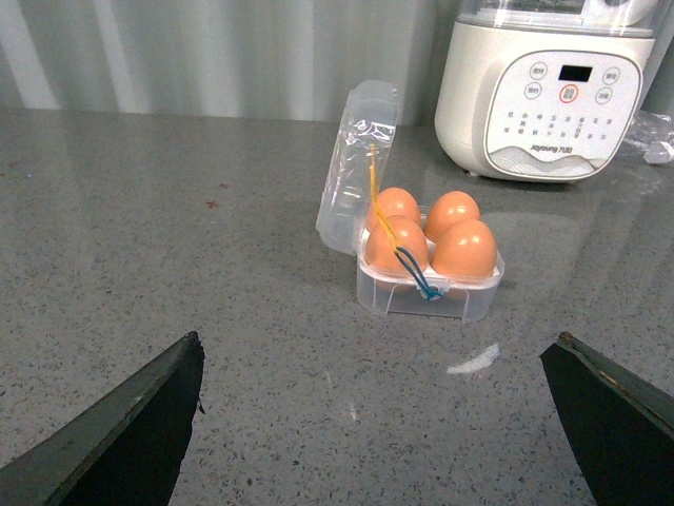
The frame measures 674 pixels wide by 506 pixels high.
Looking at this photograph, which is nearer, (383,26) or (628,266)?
(628,266)

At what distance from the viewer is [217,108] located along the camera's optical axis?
70.9 cm

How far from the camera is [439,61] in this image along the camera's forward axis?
0.668m

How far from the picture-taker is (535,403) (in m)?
0.229

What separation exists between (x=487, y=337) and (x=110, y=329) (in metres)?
0.241

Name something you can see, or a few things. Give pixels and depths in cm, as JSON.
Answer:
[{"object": "touch panel", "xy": [553, 106], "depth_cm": 42.5}]

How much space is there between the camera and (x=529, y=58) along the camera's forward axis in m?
0.406

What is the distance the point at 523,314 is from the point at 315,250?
168 millimetres

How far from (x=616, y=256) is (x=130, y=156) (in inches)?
22.00

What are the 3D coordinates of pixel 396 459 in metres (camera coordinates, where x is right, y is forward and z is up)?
(0.028, 0.197, -0.094)

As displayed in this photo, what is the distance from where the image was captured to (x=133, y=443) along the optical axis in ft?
0.234

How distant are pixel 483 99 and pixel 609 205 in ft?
0.630

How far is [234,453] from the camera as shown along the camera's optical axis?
7.69 inches

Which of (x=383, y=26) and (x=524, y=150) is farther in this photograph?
(x=383, y=26)

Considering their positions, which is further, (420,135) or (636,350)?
(420,135)

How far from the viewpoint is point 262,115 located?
71.5cm

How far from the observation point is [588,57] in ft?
1.315

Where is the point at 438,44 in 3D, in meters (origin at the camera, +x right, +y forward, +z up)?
(0.161, 0.655, 0.336)
